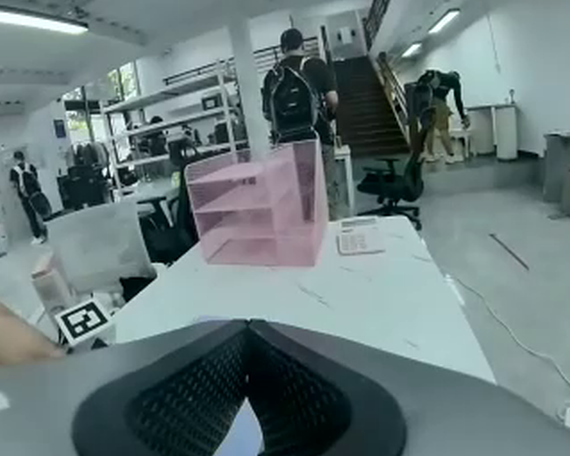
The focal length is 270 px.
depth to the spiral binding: not visible
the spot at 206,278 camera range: 69 centimeters
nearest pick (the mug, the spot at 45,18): mug not visible
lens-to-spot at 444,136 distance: 329 centimeters
